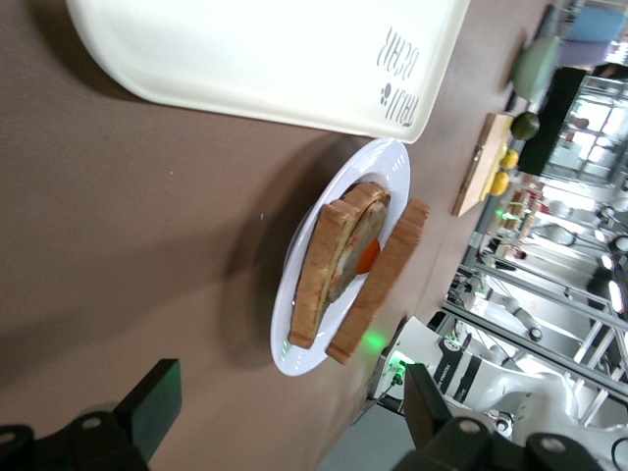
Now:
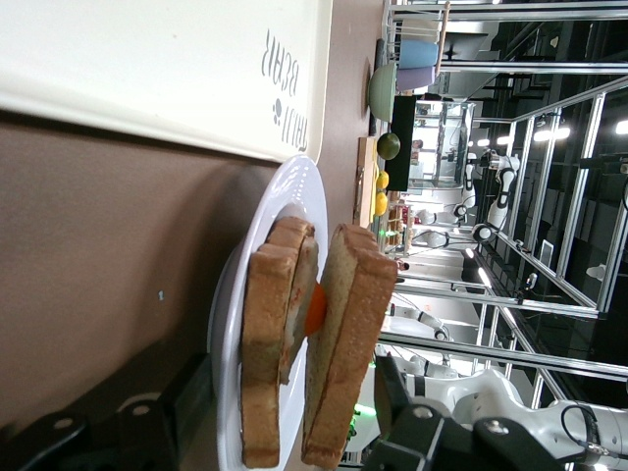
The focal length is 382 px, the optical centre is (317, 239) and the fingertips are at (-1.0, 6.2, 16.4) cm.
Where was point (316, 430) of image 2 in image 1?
[338, 334]
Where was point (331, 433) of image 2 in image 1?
[346, 339]
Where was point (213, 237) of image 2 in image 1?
[306, 185]
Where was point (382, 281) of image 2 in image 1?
[404, 246]
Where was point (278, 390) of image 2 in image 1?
[323, 302]
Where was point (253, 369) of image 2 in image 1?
[307, 280]
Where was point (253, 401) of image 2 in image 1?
[303, 301]
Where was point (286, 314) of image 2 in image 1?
[339, 252]
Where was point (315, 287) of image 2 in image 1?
[372, 241]
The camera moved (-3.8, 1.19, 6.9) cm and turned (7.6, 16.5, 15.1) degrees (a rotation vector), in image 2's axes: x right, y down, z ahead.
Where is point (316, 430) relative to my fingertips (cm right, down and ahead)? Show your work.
Same point in image 1: (338, 334)
Lens distortion: small
With the camera's turn undone = (338, 334) rotated by (-7.6, -16.5, -15.1) degrees = (259, 397)
Parallax in x = 259 - 316 = -57 px
Pixels from centre = 259 - 317 = -58 px
Depth = (focal length * move right - pixels from centre * move ahead) / parallax = (382 * (-3.8) - (-58) * 6.9) / (-57) = (-1451.6 - (-400.2)) / (-57) = -1051.4 / (-57) = 18.4 cm
Right of the camera = (x - centre x) * depth / focal length = (316 - 317) * 18.4 / 382 = 0.0 cm
Down from the camera = (y - centre y) * depth / focal length = (430 - 239) * 18.4 / 382 = 9.2 cm
From the fingertips = (right, down, depth) - fingertips = (0.0, 9.2, 18.4) - (-1.0, 6.2, 16.4) = (1.0, 3.0, 2.0) cm
Is that point where the fingertips would close? no
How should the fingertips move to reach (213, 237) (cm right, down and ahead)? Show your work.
Same point in image 1: (306, 185)
Lens distortion: small
With the camera's turn undone = (306, 185) rotated by (-7.6, -16.5, -15.1) degrees = (186, 254)
Parallax in x = 186 - 213 = -27 px
Pixels from centre = 186 - 317 = -131 px
Depth = (focal length * move right - pixels from centre * move ahead) / parallax = (382 * (-3.8) - (-131) * 6.9) / (-27) = (-1451.6 - (-903.9)) / (-27) = -547.7 / (-27) = 20.3 cm
Right of the camera = (x - centre x) * depth / focal length = (213 - 317) * 20.3 / 382 = -5.5 cm
Down from the camera = (y - centre y) * depth / focal length = (237 - 239) * 20.3 / 382 = -0.1 cm
From the fingertips = (right, down, depth) - fingertips = (-5.5, -0.1, 20.3) - (-1.0, 6.2, 16.4) = (-4.5, -6.3, 3.9) cm
Is that point where the fingertips would close? no
